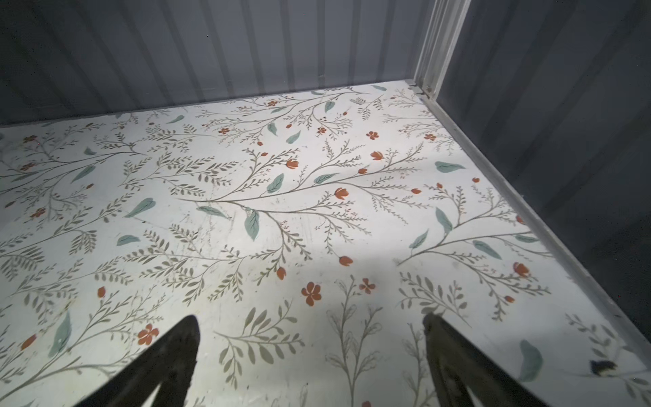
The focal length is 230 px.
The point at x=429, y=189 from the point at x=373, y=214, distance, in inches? 2.8
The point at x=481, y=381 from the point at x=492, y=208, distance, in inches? 8.3
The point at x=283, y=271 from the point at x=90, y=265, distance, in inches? 7.1
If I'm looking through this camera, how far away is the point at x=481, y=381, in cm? 7.1
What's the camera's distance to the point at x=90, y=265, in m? 0.201
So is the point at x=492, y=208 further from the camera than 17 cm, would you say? Yep.
